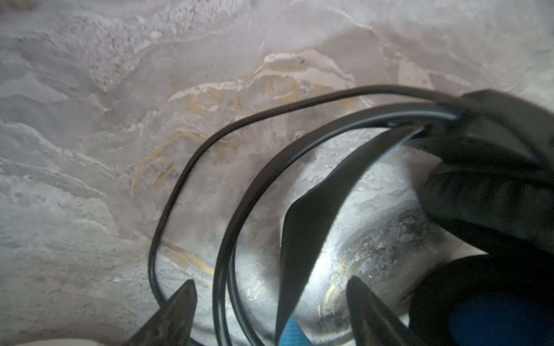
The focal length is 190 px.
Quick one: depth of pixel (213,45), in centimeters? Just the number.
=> 10.6
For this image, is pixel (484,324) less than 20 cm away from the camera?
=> yes
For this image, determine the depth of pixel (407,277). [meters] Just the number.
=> 0.155
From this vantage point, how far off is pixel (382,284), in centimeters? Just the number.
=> 15.2
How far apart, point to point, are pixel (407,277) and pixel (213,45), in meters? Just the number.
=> 0.206
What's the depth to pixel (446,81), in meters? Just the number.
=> 0.136
